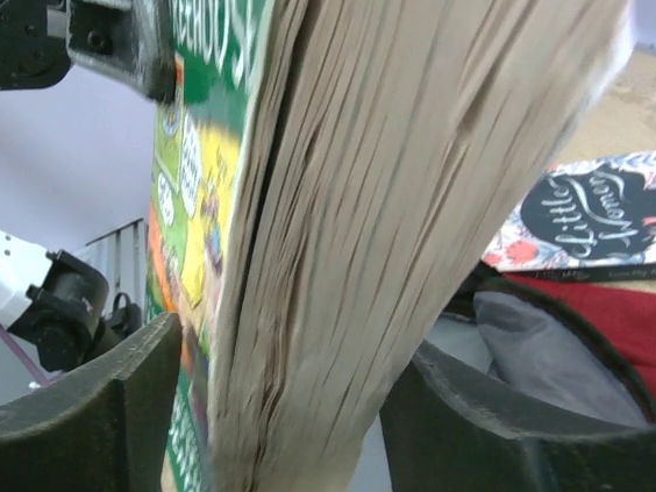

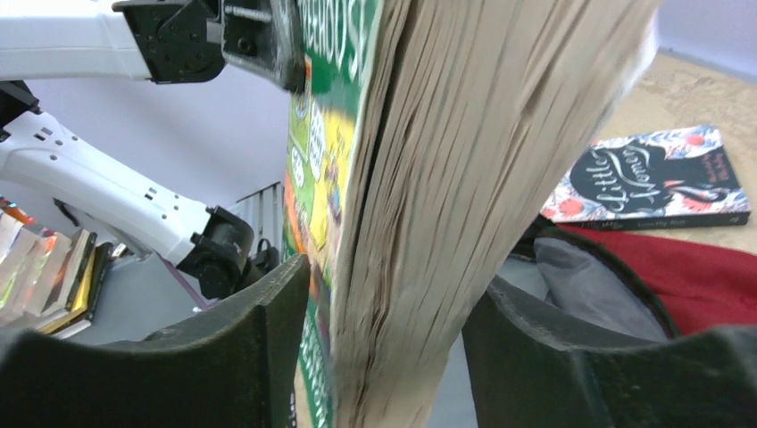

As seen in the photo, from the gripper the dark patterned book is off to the right.
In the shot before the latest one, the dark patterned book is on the right.
